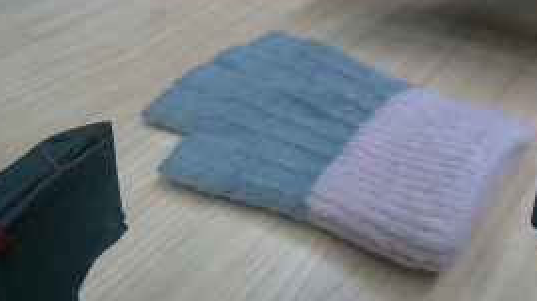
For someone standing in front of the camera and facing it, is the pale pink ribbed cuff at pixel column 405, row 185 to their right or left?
Left
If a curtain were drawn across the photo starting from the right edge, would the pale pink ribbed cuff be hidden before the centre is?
Yes
